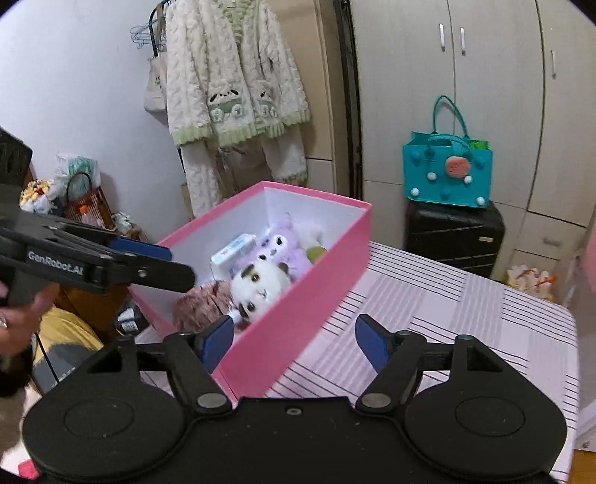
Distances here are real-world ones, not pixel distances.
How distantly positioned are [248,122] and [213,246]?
0.65 m

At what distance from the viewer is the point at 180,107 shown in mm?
714

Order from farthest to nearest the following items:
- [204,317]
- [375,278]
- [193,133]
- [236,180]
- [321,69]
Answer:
1. [236,180]
2. [321,69]
3. [193,133]
4. [375,278]
5. [204,317]

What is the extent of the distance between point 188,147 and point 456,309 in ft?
2.90

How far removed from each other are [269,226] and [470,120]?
80.3 centimetres

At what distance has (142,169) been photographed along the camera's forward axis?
1.23 m

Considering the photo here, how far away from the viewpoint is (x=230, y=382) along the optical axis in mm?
214

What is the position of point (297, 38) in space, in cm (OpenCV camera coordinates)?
(1.7, -92.1, 89.0)

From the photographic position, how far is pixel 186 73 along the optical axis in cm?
66.8

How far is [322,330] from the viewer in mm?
339

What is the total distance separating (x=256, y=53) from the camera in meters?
0.82

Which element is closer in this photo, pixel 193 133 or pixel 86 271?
pixel 86 271

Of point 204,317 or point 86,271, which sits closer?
point 86,271

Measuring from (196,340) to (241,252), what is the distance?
340 mm

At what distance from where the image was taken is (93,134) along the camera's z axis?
37.10 inches

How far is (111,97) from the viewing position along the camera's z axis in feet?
3.08

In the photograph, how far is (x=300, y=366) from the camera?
300mm

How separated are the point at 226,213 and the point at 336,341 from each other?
25.1 cm

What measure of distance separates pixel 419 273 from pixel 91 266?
41.4 cm

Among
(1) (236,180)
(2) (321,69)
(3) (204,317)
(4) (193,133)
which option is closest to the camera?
(3) (204,317)

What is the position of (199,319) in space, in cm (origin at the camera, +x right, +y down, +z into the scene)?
(-11.2, 7.2, 31.4)

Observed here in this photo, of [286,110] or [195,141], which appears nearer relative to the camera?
[195,141]

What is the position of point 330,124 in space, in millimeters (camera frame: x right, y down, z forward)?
(161, -581, 1095)
